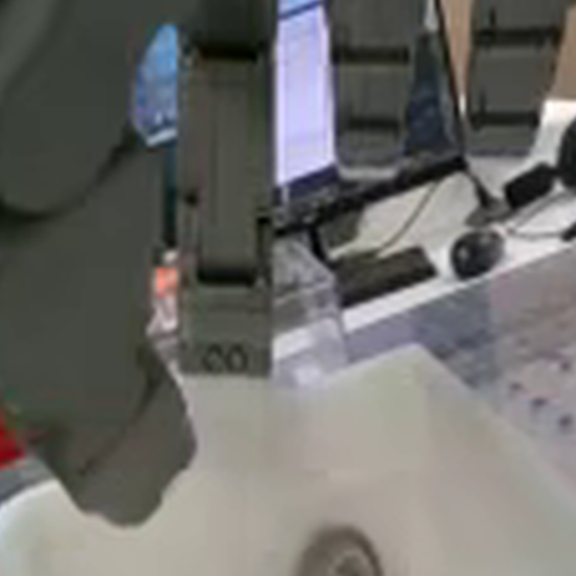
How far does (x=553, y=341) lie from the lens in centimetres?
35.0

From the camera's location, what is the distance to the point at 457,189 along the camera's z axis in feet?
4.25

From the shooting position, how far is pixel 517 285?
472 millimetres

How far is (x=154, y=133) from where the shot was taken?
1.16 metres

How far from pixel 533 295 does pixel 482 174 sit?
31.92 inches

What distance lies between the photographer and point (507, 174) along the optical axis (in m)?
1.21

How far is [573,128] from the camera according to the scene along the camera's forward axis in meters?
1.13

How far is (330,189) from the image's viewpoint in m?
1.13

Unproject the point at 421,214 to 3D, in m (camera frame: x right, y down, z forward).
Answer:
(0.251, -0.102, 1.300)

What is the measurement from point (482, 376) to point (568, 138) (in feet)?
2.93

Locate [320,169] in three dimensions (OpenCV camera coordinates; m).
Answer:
(0.054, -0.141, 1.132)

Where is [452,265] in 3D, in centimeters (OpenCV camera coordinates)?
(20.8, -2.1, 87.3)

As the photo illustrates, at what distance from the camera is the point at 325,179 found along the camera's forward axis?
3.709ft

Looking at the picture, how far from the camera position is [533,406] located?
289 millimetres
